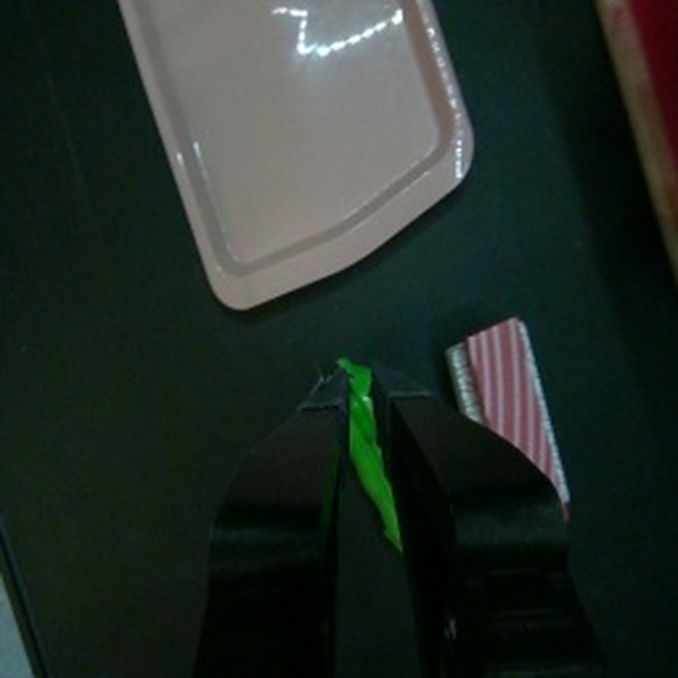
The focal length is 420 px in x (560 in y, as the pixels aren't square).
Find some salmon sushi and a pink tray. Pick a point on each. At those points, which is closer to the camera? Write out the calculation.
Salmon sushi: pixel (512, 403), depth ≈ 19.9 cm
Pink tray: pixel (308, 133), depth ≈ 23.7 cm
Depths: 19.9 < 23.7
Closer: salmon sushi
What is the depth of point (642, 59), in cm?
21.5
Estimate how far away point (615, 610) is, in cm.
22.2
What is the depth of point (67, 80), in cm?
25.1
